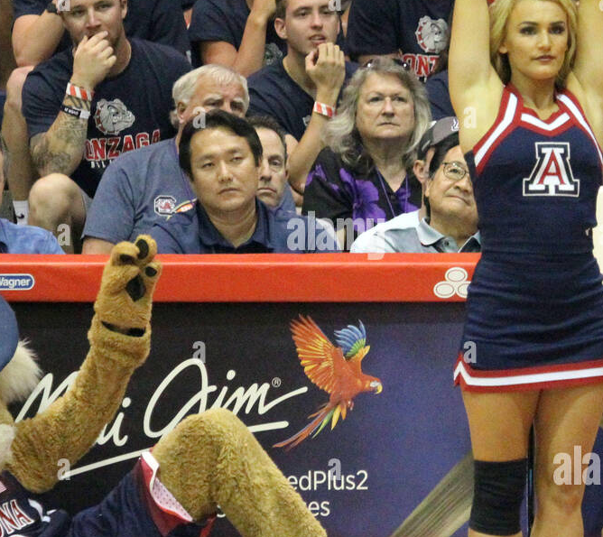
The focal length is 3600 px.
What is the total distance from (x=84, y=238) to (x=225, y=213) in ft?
3.18

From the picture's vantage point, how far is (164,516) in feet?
35.3

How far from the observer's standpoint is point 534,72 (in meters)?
9.94

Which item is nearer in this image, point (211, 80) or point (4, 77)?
point (211, 80)

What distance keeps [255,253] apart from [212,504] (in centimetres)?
183

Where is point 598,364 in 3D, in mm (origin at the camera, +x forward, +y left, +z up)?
(9805, -809, -261)

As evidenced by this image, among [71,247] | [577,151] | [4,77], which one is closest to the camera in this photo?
[577,151]

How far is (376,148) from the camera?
14.5 metres

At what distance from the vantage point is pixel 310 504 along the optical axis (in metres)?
11.4

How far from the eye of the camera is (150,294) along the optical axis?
10.7 m

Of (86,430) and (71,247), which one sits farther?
(71,247)

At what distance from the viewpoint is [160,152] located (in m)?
13.7

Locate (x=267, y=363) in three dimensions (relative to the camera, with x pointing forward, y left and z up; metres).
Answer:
(11.45, 0.11, -0.30)

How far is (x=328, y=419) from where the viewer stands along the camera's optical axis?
37.6ft

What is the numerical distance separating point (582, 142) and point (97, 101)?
5.37 m

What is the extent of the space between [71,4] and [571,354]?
5.72 m

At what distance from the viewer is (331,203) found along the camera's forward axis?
14.5 m

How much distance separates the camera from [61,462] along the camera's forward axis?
1098cm

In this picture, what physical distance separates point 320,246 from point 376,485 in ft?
6.47

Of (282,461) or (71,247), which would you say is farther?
(71,247)

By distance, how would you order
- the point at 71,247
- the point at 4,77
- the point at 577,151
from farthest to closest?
the point at 4,77 → the point at 71,247 → the point at 577,151

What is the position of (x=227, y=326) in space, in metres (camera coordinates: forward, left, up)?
(11.44, 0.23, -0.18)

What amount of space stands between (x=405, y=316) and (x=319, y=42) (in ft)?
13.1
